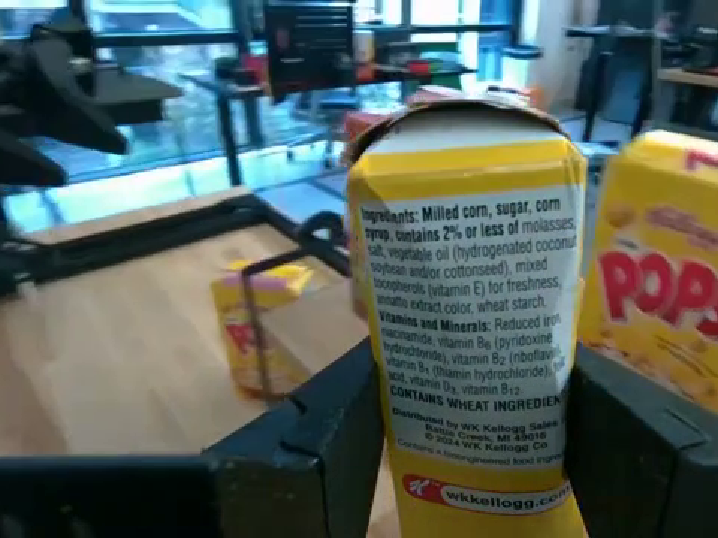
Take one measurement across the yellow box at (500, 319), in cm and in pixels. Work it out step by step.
Real size ≈ 3.5 cm
Opposite edges: (368, 319), (575, 319)
Size in pixels = 575 − 368 = 207 px
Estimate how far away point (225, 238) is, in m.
0.721
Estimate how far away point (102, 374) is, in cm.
45.9
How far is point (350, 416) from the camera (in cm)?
7.3
